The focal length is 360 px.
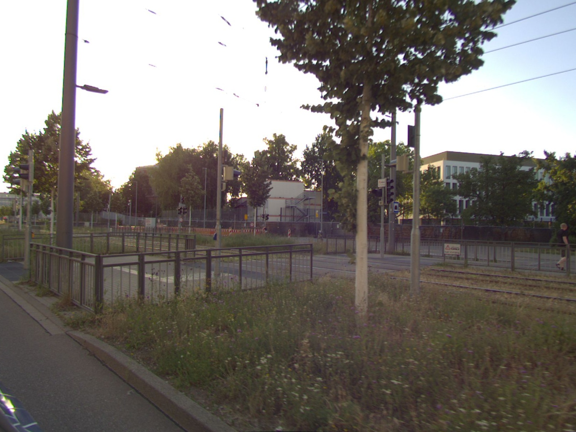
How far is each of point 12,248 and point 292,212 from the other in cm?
4671

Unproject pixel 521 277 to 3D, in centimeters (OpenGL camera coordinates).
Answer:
(677, -173, -1044)

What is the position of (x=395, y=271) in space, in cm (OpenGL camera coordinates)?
(338, -170, -1135)

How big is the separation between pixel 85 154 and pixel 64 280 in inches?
409

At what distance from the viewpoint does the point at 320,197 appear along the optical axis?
242ft

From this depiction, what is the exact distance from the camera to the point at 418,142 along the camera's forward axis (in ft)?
20.9

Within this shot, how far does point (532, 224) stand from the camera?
52.8 meters

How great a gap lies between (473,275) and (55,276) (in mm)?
10981

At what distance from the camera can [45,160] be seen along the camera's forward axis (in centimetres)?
1570

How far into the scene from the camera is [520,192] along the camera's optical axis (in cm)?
4806

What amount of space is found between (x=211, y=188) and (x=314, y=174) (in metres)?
18.7

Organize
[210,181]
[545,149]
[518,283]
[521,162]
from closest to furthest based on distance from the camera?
[518,283] < [545,149] < [521,162] < [210,181]

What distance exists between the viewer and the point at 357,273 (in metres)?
11.0

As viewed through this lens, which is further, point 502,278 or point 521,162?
point 521,162

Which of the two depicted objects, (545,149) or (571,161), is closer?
(571,161)

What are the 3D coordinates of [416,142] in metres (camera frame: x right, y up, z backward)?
(2.30, 1.28, -6.43)

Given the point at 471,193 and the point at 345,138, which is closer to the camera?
the point at 345,138

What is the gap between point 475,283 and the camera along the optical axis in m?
9.52

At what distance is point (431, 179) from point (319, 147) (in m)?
22.8

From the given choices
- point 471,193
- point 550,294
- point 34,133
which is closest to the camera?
point 550,294

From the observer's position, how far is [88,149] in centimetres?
1708

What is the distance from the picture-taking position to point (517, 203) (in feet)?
160

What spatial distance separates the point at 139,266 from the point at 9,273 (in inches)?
133
